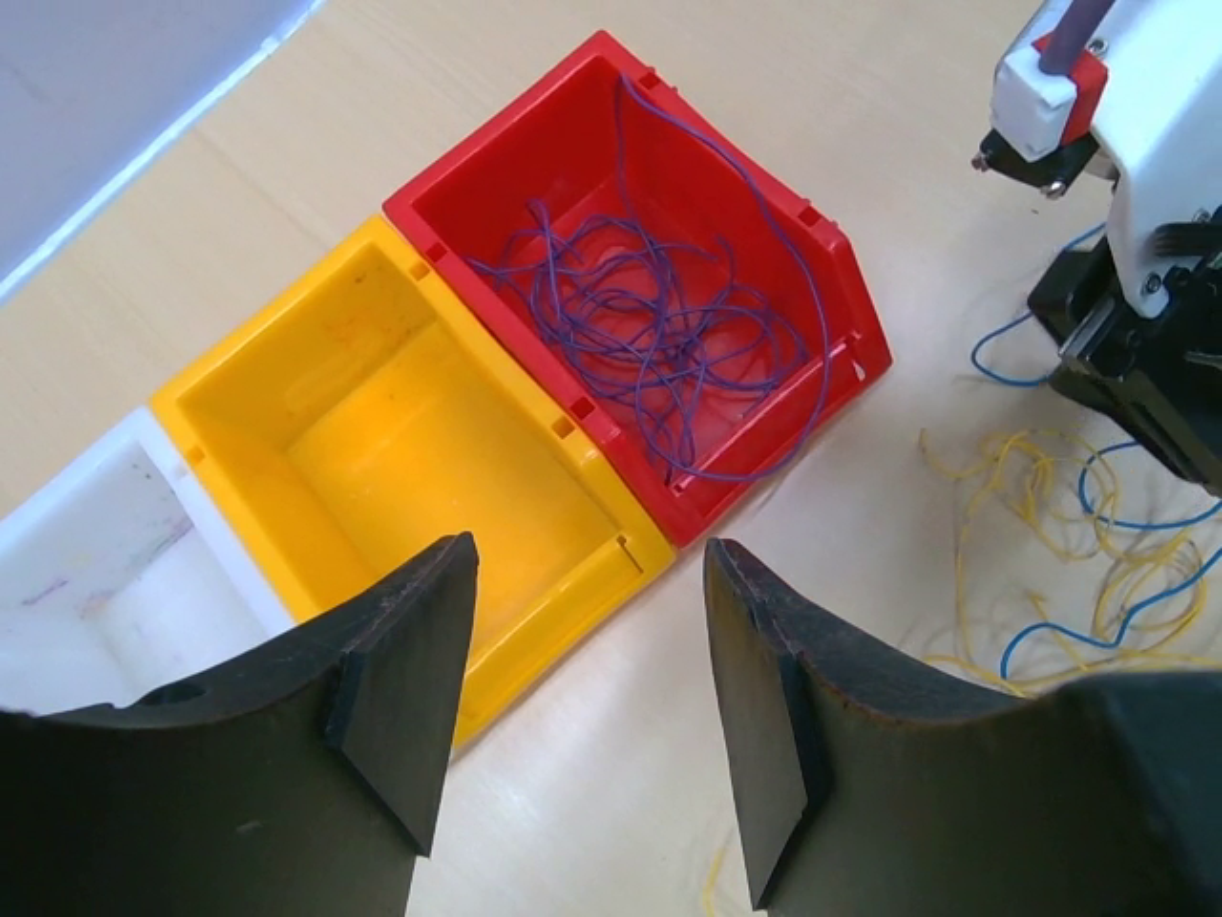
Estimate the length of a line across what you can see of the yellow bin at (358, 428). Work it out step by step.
True span ≈ 18.2 cm
Edges: (256, 315), (556, 659)
Span in pixels = √((556 - 256)² + (659 - 315)²) = 456 px
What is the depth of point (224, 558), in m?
0.274
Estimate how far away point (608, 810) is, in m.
0.312
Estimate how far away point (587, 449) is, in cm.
26.7
